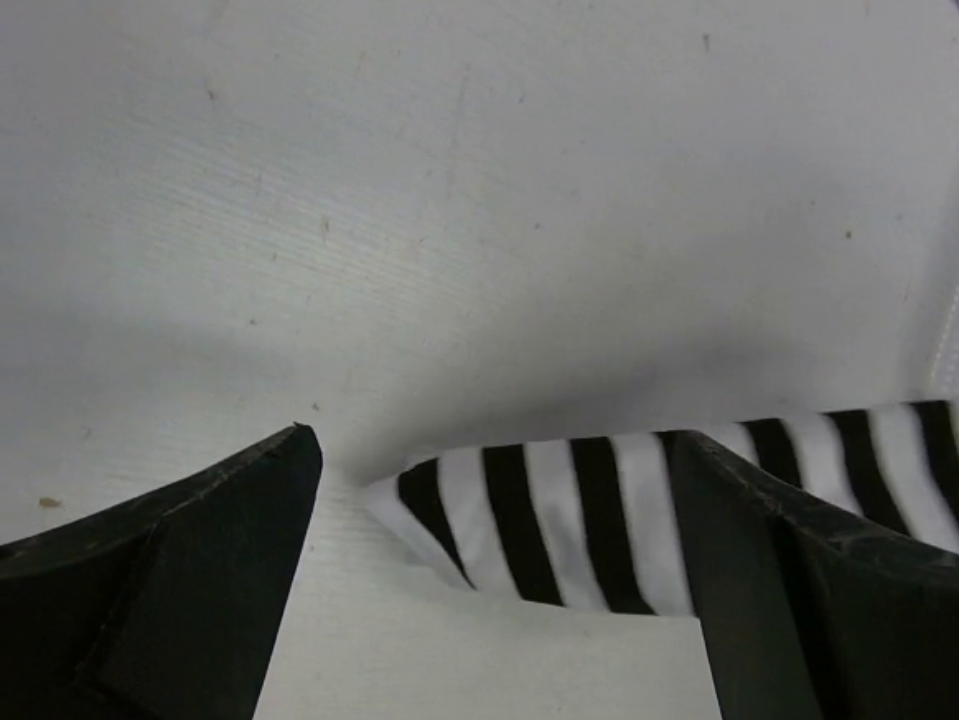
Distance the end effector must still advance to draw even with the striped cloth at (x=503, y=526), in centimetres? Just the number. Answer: 4.1
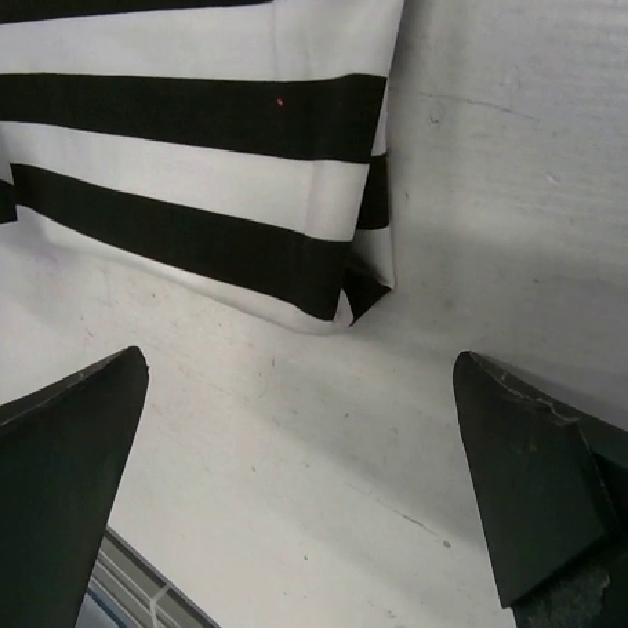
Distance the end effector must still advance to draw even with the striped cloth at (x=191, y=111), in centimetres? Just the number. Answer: 8.0
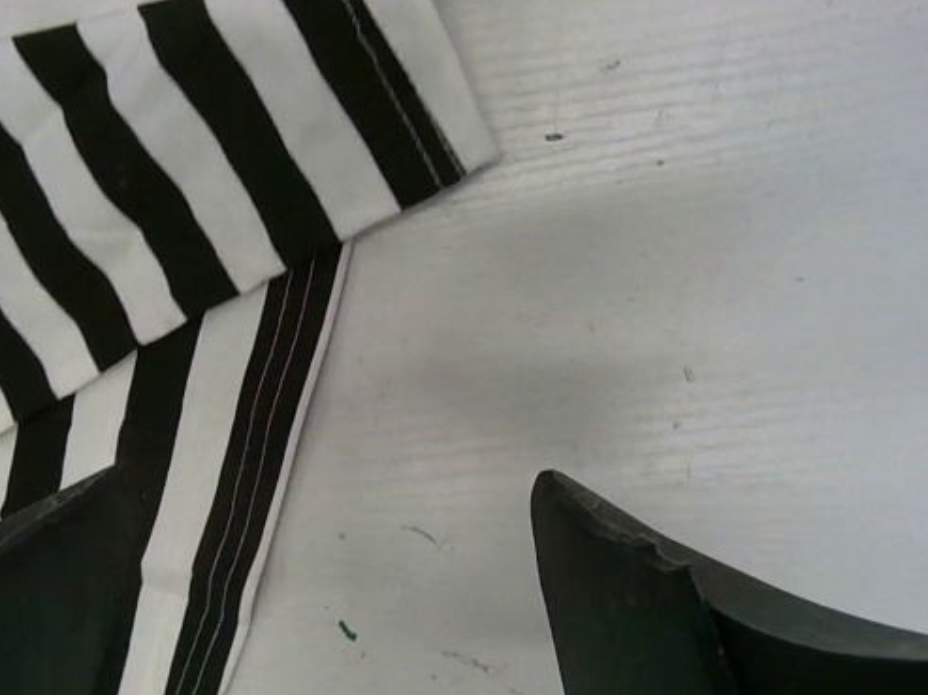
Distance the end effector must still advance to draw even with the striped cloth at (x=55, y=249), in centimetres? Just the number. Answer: 10.5
